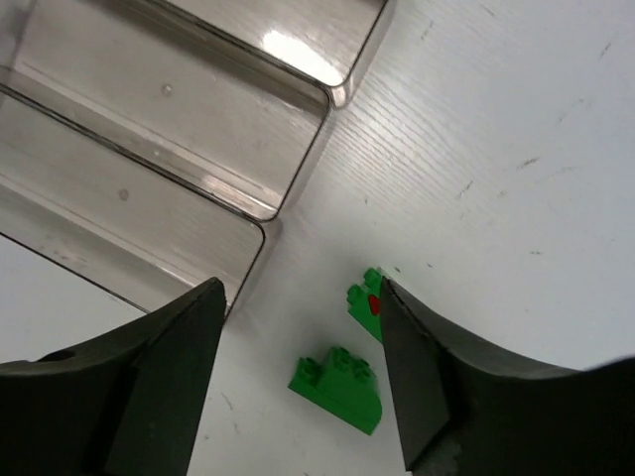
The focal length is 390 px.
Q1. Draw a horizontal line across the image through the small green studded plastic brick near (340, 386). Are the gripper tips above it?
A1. yes

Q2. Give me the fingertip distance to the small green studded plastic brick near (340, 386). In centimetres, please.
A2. 12.8 centimeters

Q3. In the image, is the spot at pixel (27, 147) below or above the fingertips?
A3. above

